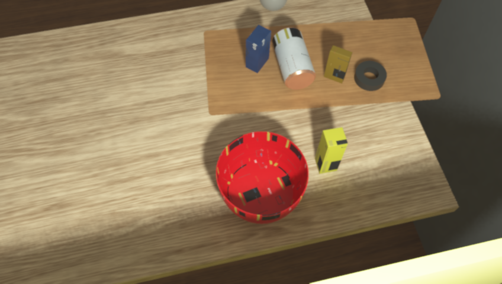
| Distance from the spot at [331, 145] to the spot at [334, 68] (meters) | 0.235 meters |
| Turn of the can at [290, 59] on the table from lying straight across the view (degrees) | 78 degrees |
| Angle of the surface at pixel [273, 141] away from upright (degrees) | 5 degrees |
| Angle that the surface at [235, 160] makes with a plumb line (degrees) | 16 degrees |
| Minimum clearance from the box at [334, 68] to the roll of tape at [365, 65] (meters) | 0.021 meters |
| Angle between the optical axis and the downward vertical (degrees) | 28 degrees |
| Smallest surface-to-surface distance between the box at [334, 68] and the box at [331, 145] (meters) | 0.176 meters |
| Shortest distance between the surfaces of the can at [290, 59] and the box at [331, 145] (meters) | 0.164 meters |
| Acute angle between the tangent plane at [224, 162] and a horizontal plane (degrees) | 82 degrees |
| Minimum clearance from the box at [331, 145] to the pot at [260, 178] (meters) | 0.041 meters |
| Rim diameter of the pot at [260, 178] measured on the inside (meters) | 0.158 meters |
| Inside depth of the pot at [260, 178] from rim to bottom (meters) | 0.089 meters |
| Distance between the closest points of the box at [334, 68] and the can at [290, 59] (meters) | 0.028 meters |
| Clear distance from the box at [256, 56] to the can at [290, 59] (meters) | 0.011 meters |
